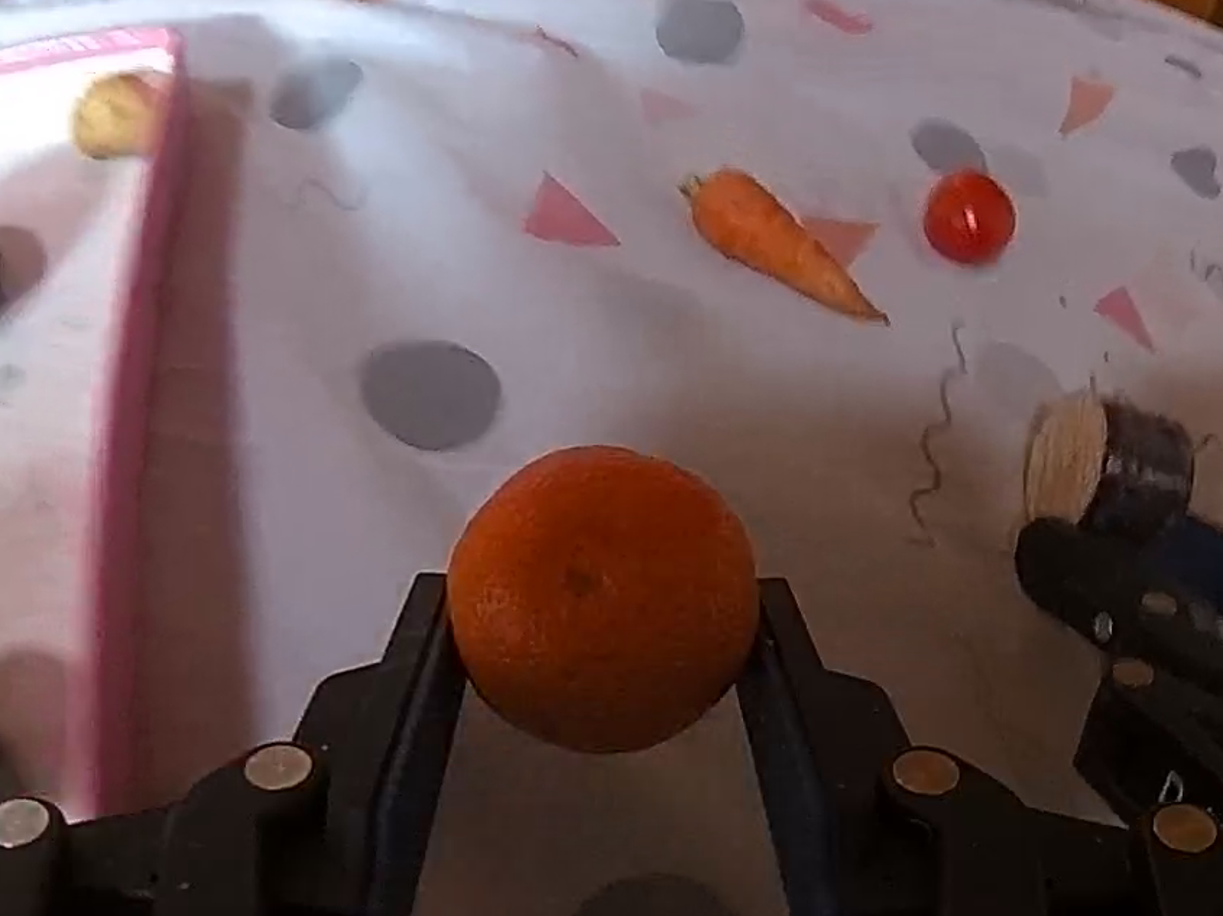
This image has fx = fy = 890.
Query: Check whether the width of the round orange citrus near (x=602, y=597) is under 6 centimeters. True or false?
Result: true
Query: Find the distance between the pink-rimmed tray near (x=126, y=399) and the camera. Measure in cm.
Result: 14.7 centimeters
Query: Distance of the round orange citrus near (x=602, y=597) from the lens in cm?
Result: 9.5 centimeters
